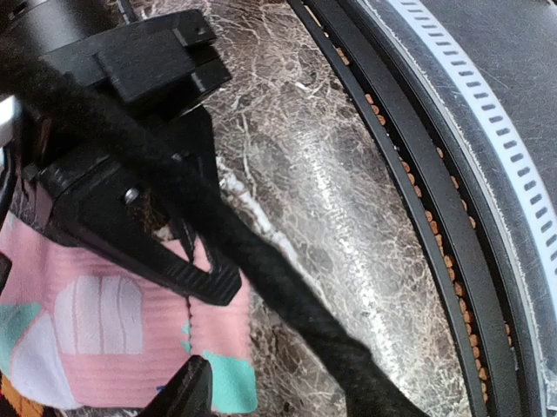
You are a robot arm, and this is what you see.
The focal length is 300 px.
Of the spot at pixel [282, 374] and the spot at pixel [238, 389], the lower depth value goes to the spot at pixel [238, 389].
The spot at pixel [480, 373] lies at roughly 5.2 in from the camera.
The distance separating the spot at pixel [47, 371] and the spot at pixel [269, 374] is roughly 4.8 in.
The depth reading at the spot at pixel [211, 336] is 4.8 in.
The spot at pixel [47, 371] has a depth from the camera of 4.5 in.
